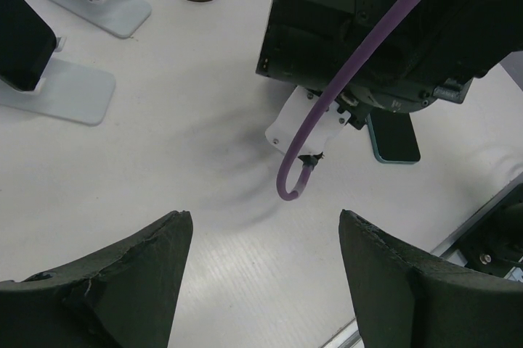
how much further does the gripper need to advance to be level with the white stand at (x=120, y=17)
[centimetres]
30.8

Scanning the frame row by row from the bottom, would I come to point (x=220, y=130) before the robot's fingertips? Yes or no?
no

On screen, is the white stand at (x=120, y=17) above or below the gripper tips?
above

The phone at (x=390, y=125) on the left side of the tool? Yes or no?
no

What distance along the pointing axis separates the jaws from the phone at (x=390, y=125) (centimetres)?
26.1

